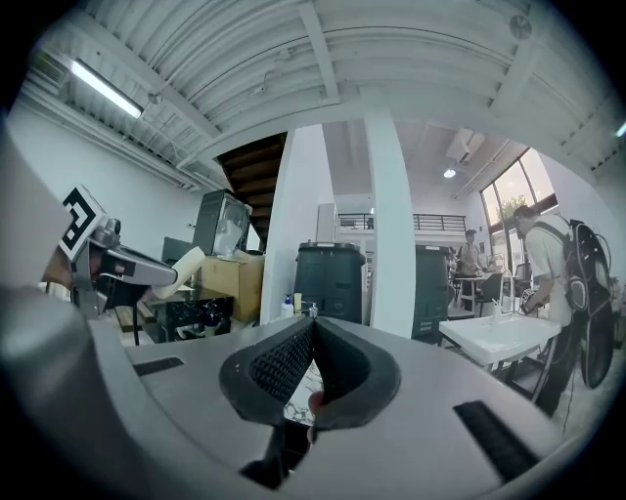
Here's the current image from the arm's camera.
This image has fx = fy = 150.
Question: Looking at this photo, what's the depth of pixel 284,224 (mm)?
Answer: ~1324 mm

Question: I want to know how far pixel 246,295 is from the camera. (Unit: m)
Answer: ~1.063 m

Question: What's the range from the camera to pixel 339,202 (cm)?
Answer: ~621.2 cm

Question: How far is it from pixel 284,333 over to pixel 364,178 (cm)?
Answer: ~610.7 cm

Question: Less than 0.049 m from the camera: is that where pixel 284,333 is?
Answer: no

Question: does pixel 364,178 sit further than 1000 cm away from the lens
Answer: no

